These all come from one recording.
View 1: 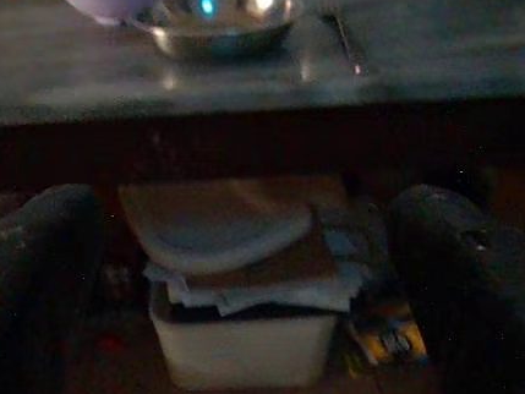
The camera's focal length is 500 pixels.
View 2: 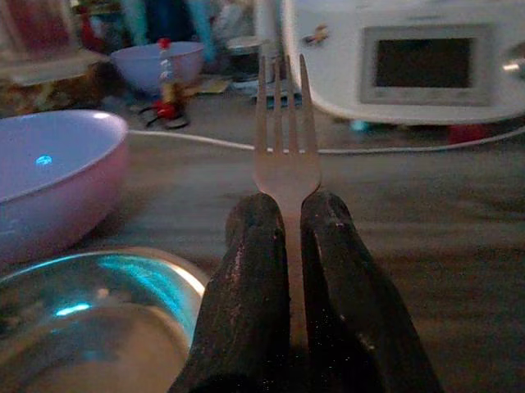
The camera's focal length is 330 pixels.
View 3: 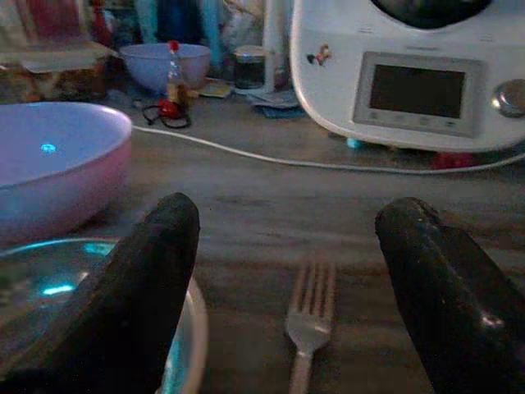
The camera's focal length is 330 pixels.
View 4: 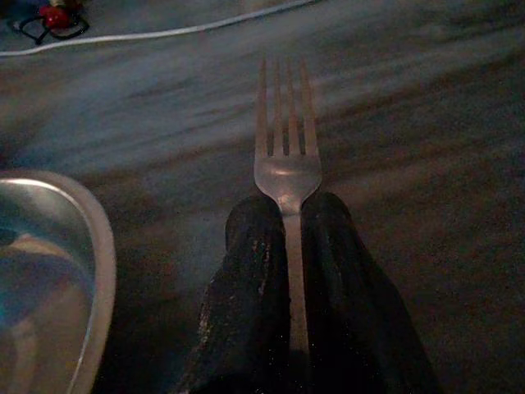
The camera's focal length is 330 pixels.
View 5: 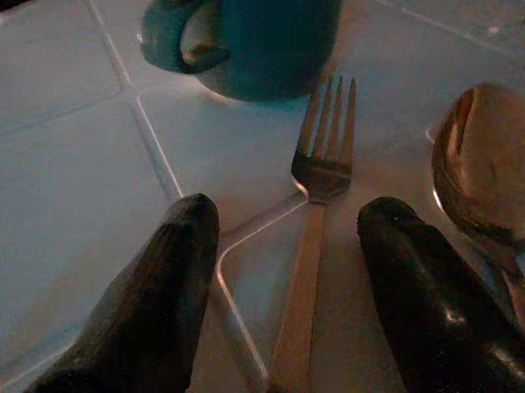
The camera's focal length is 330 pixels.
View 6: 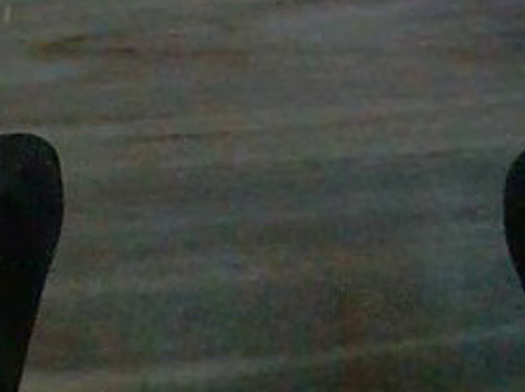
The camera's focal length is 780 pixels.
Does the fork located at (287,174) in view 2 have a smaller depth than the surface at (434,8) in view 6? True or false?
true
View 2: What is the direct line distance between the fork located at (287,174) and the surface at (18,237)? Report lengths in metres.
approximately 0.142 m
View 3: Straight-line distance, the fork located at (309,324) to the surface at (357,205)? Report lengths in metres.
approximately 0.128 m
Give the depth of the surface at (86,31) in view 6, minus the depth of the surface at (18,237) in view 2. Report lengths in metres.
0.064 m
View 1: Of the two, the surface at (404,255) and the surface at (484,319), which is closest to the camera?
the surface at (484,319)
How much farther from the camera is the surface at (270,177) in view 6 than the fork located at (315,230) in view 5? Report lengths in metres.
0.077 m
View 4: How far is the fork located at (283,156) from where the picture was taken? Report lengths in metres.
approximately 0.123 m
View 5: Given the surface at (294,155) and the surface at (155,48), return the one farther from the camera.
the surface at (294,155)
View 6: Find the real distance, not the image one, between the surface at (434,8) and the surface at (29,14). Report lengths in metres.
approximately 0.124 m
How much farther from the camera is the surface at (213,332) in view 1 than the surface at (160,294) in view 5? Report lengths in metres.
0.757 m
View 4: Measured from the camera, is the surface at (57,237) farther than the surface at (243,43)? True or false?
false
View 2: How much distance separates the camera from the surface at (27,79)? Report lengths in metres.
approximately 0.397 m
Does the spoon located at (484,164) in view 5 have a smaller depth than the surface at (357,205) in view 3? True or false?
true
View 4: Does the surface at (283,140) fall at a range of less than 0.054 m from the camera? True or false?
false
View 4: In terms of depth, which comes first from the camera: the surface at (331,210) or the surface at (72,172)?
the surface at (331,210)
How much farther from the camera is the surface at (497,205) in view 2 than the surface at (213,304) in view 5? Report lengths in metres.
0.131 m
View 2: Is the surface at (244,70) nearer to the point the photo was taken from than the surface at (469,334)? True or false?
false
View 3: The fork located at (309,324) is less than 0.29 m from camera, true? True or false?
true
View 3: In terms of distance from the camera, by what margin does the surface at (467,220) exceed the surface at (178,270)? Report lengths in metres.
approximately 0.174 m
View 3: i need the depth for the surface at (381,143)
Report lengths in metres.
approximately 0.372 m
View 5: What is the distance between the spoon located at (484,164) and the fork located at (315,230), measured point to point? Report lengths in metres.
approximately 0.063 m
